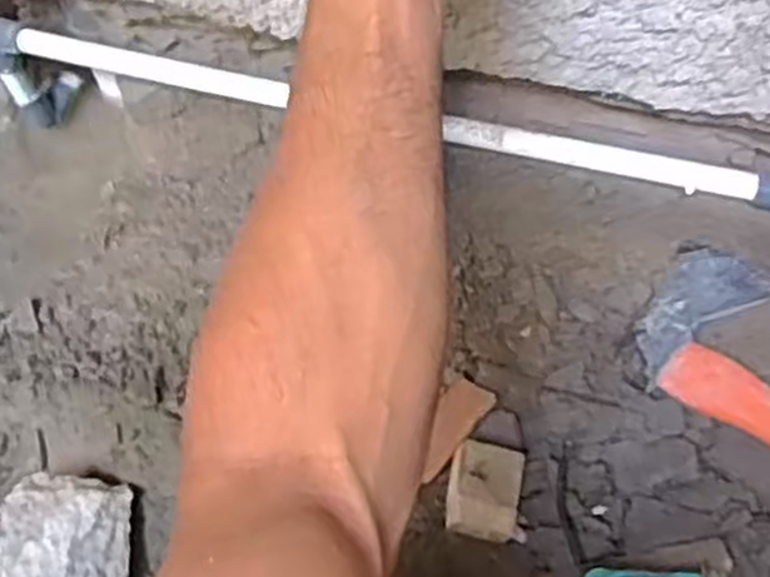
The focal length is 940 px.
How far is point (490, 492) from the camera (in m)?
0.686
